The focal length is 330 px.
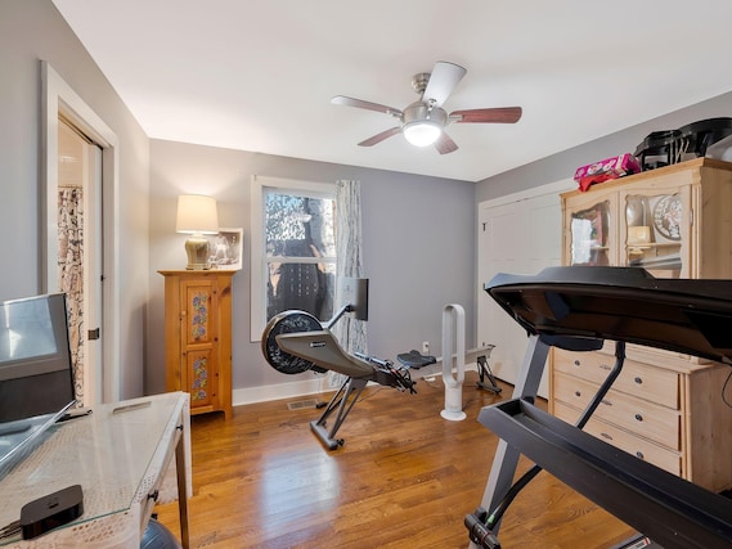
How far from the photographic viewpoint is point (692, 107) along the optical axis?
211 cm

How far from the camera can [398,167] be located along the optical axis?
11.9ft

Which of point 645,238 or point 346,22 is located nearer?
point 346,22

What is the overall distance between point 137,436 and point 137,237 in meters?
2.04

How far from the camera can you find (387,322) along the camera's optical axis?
3.76 metres

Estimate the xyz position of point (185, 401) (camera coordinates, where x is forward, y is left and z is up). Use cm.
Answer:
(139, 74, -53)

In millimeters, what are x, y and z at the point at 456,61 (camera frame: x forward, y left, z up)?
(1743, -495, 1160)

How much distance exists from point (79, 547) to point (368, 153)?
310 centimetres

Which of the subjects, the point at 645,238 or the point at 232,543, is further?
the point at 645,238

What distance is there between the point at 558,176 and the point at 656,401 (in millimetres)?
2085

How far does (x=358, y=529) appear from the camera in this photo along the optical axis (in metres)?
1.64

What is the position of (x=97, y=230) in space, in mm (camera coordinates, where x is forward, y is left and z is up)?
(2105, 1662, 273)

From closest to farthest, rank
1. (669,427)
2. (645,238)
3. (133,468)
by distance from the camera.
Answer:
1. (133,468)
2. (669,427)
3. (645,238)

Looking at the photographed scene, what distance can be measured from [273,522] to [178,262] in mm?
2270

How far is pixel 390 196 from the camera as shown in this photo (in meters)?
3.73

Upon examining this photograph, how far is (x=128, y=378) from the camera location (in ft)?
8.04

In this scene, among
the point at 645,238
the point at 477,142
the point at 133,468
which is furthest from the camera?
the point at 477,142

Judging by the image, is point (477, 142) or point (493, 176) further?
point (493, 176)

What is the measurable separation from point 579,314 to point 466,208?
3.54 metres

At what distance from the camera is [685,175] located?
1.80 m

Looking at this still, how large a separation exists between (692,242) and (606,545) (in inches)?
66.0

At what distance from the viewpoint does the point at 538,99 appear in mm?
2102

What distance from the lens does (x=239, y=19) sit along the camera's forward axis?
1.53 metres
